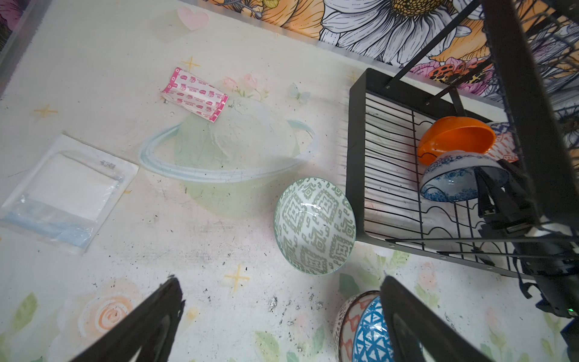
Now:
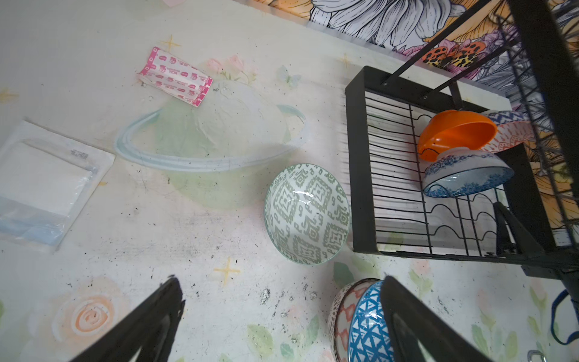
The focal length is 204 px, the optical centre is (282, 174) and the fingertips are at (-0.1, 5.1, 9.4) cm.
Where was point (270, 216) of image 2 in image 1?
[279, 227]
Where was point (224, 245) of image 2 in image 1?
[235, 252]
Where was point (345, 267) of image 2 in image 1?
[351, 279]
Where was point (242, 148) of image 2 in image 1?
[254, 160]
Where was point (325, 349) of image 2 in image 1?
[330, 359]
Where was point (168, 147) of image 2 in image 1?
[186, 159]
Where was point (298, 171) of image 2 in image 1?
[306, 184]
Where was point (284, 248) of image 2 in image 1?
[292, 257]
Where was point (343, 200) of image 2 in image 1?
[350, 213]
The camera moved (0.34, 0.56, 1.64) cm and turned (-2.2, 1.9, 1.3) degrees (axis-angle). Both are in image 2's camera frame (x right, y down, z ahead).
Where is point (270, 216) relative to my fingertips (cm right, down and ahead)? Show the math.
Same point in image 1: (279, 227)
Lens distortion: small
Corrected for the turn = (279, 227) rotated by (2.2, -1.9, -1.3) degrees = (273, 219)
Parallax in x = 273 - 270 = 3 px, too small to triangulate
Estimated depth: about 27.4 cm
Right of the camera: about -1.6 cm
Down from the camera: about 5.3 cm
From the fingertips = (right, down, depth) - fingertips = (-1.6, 5.3, 27.4) - (-0.1, 5.1, 9.4) = (-1.5, 0.2, 18.0) cm
Between the fingers? no
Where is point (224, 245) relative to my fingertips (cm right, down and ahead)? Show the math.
Same point in image 1: (235, 252)
Lens distortion: small
Corrected for the turn = (235, 252) rotated by (2.2, -1.9, -1.3) degrees = (230, 245)
Parallax in x = 230 - 224 = 6 px, too small to triangulate
Estimated depth: about 26.7 cm
Right of the camera: about -7.5 cm
Down from the camera: about 8.7 cm
From the fingertips = (right, down, depth) - fingertips = (-7.5, 8.7, 26.7) - (-0.1, 5.1, 9.4) = (-7.4, 3.6, 17.3) cm
Between the fingers? no
